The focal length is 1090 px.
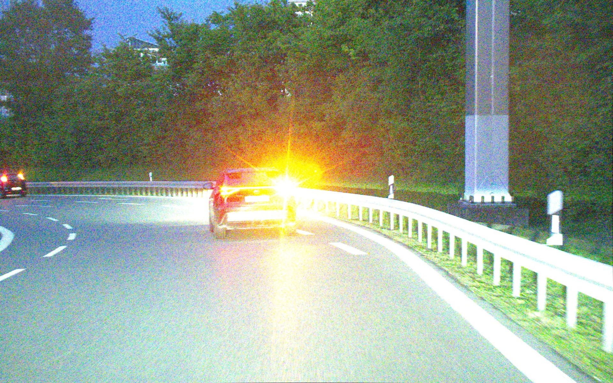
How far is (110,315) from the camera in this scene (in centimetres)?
1179

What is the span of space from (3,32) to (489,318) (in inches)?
2653

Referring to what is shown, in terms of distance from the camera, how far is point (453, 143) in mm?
34161

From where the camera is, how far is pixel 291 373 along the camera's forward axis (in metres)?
8.40

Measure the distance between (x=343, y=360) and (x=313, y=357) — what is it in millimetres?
267

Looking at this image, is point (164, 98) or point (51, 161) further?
point (51, 161)

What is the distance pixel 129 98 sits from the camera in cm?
6664

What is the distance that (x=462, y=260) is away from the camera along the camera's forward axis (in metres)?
18.1

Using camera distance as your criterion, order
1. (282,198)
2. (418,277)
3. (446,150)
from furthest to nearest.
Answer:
1. (446,150)
2. (282,198)
3. (418,277)

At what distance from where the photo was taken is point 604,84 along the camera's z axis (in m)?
23.6

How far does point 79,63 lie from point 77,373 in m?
68.1

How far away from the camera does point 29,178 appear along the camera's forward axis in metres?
64.2

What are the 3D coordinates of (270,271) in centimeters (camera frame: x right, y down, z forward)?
(-52, 127, 1677)

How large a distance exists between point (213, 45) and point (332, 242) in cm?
3688

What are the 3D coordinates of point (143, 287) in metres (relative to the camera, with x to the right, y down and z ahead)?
(-2.16, 1.33, 14.66)

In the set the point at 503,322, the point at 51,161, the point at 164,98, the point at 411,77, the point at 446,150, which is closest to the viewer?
the point at 503,322

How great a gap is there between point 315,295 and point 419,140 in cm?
2465

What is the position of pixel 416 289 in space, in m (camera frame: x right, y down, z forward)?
(1.44, 1.30, 14.02)

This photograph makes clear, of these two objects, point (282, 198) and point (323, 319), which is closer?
point (323, 319)

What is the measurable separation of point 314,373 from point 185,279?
7619mm

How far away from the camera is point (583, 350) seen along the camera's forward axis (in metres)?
9.15

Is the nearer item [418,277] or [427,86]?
[418,277]

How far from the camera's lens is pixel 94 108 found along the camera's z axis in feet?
227
